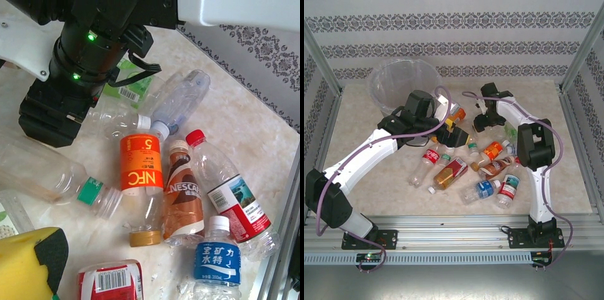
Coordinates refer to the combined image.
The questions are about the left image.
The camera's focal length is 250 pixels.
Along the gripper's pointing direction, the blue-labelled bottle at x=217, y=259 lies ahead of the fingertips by 15.5 cm.
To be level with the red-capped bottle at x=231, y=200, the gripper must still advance 23.8 cm.
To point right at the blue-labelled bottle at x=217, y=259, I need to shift 3.8 cm to the right and 19.1 cm down.
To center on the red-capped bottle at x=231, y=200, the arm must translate right.
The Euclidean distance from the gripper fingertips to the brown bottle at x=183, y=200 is 24.3 cm.
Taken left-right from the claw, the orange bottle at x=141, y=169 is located 6.2 cm to the left.
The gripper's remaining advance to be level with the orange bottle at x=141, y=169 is 21.2 cm.
